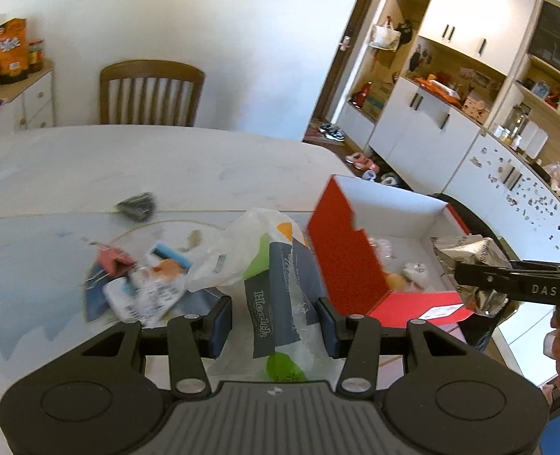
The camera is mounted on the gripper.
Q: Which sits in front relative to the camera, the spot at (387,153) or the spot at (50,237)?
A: the spot at (50,237)
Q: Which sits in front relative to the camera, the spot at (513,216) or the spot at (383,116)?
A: the spot at (513,216)
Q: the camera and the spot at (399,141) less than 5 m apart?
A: yes
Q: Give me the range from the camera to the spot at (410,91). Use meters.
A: 2.09 m
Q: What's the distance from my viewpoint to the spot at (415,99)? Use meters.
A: 2.06 m
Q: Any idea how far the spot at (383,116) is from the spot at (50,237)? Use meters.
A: 2.74 m
